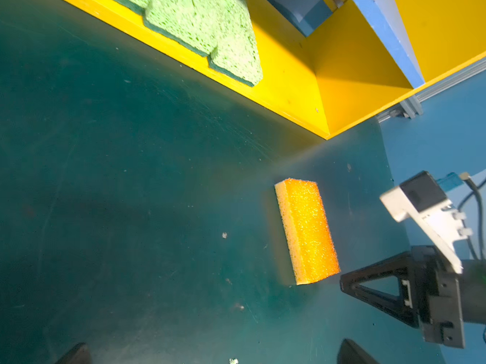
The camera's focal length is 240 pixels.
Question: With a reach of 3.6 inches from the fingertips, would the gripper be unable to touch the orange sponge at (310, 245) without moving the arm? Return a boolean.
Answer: true

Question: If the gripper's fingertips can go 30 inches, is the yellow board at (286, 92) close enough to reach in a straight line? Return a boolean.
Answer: true

